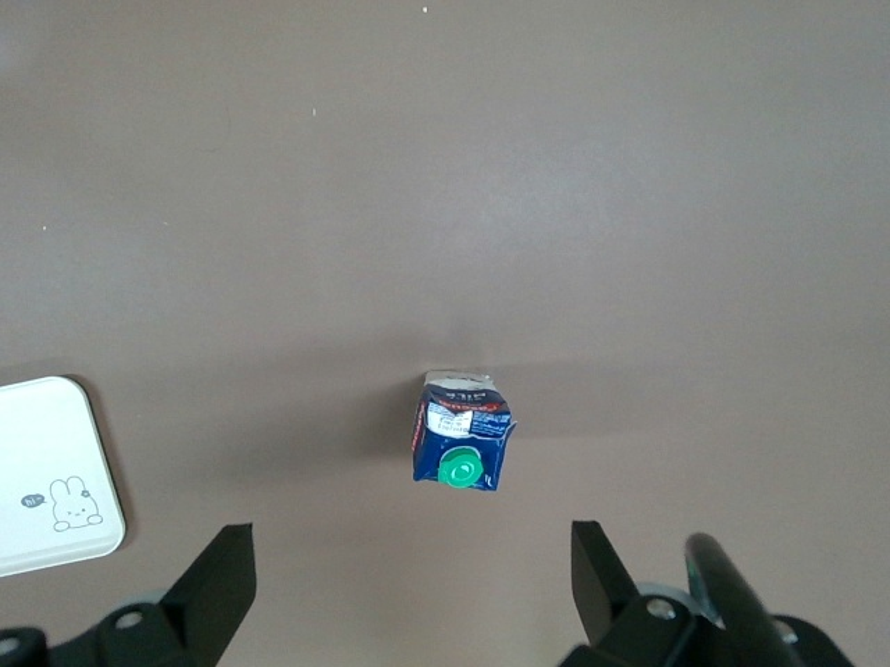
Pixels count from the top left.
Q: Does the end effector have to travel left to line up with the green cap?
A. Yes
B. No
A: B
Q: What forward distance along the approach axis separates the fingertips from the green cap?
A. 9.5in
B. 5.1in
A: A
